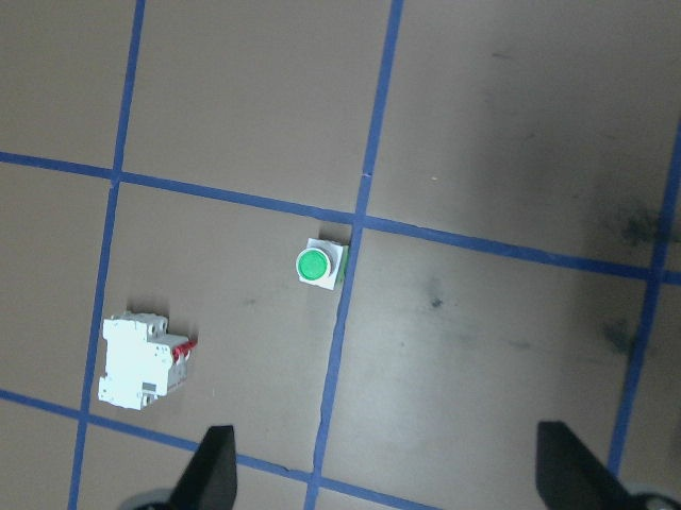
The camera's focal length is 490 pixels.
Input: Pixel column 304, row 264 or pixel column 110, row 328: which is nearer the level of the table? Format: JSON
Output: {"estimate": "pixel column 110, row 328"}
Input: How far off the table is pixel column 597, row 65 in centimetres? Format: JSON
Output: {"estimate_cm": 0.0}
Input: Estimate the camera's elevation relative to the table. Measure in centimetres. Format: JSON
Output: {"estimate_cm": 42.3}
